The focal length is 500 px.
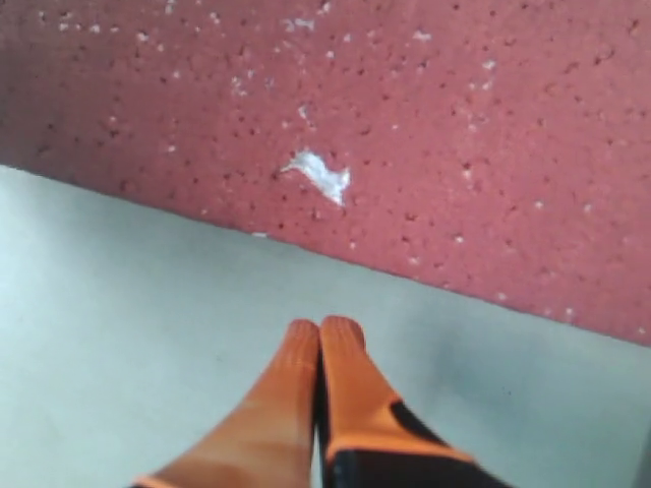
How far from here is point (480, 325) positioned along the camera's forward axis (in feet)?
0.555

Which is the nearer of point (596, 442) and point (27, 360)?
point (596, 442)

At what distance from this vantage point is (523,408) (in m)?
0.167

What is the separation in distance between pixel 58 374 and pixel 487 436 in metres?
0.155

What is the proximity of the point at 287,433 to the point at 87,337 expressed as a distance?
0.464 feet

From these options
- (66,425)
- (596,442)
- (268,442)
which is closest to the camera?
(268,442)

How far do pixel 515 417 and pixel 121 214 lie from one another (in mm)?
154

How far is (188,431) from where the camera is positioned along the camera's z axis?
0.594ft

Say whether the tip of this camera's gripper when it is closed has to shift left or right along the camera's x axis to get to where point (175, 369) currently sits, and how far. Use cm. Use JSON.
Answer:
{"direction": "left", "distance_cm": 5.3}

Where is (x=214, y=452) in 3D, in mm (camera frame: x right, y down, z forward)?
(-14, 30, 65)

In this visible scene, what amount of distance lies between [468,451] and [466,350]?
0.034 meters

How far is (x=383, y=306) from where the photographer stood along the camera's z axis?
0.173 m

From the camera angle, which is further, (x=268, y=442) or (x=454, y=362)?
(x=454, y=362)

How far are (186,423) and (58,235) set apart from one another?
0.084 metres

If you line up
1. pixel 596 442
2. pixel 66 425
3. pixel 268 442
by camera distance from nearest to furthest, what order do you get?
pixel 268 442, pixel 596 442, pixel 66 425

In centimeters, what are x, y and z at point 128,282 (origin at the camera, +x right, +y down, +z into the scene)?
(-7.1, 2.2, 18.4)

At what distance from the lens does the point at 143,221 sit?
184 millimetres

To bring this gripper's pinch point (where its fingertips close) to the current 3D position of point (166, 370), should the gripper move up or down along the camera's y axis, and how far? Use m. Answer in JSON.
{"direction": "down", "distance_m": 0.021}

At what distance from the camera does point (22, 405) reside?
0.189m

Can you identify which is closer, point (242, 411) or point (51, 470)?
point (242, 411)

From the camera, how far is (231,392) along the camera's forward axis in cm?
17.9

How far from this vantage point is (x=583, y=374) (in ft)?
0.542

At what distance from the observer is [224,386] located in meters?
0.180

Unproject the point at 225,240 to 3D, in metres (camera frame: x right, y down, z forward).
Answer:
(-0.035, 0.006, 0.180)

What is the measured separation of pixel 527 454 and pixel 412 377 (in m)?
0.044

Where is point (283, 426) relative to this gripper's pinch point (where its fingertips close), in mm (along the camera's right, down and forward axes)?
(-5, -2, -47)

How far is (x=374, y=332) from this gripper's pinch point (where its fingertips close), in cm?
5.7
